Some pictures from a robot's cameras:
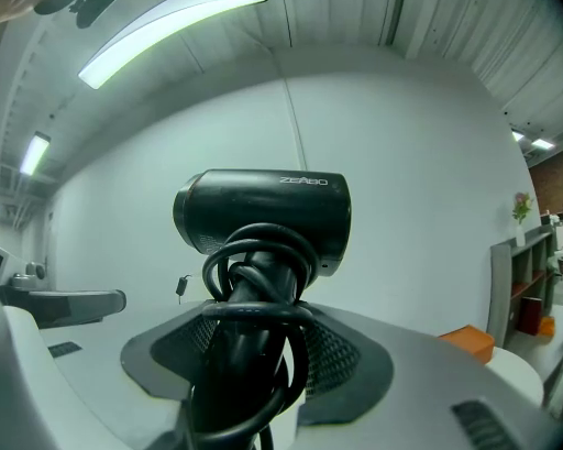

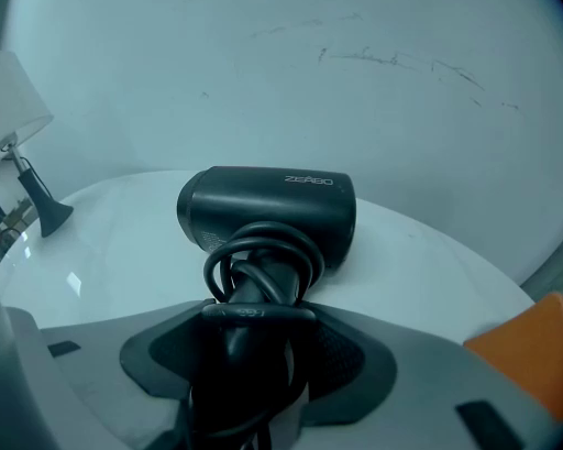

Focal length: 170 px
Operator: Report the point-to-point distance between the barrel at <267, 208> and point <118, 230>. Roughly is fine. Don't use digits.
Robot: two hundred forty millimetres
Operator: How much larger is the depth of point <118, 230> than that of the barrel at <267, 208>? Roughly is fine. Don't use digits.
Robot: sixty-nine millimetres
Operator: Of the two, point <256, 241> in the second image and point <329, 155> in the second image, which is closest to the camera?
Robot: point <256, 241> in the second image
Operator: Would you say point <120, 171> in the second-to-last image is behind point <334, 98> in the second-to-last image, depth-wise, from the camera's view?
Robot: yes
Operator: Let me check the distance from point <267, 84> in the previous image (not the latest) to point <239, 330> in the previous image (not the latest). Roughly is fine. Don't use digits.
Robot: one thousand two hundred seven millimetres
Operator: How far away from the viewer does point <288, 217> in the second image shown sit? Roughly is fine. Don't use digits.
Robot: one hundred seven millimetres
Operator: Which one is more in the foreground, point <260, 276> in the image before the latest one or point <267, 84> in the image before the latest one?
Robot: point <260, 276> in the image before the latest one
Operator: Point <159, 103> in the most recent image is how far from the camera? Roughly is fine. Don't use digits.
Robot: one hundred ninety-four millimetres
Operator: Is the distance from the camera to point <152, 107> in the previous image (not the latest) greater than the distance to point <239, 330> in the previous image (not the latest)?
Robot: yes
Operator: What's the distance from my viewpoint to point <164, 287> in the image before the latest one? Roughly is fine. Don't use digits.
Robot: seven hundred forty-three millimetres
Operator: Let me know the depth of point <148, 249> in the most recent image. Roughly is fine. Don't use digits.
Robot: one hundred fifty-nine millimetres
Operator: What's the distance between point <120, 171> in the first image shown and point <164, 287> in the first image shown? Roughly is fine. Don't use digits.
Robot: nine hundred ninety-eight millimetres
